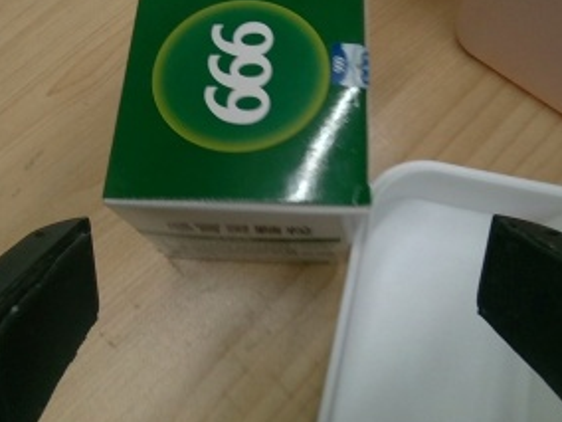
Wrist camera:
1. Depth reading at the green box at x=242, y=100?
12.8 centimeters
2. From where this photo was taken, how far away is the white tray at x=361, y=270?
18.8 centimeters
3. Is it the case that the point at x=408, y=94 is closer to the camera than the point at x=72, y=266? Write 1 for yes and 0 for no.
0
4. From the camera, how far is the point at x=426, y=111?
21.1 centimeters
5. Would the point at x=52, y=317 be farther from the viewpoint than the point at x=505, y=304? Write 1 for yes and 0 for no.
0
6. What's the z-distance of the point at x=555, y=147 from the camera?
20.5 centimeters
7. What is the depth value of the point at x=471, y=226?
19.6 centimeters
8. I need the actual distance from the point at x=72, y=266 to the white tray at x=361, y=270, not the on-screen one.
13.3 centimeters
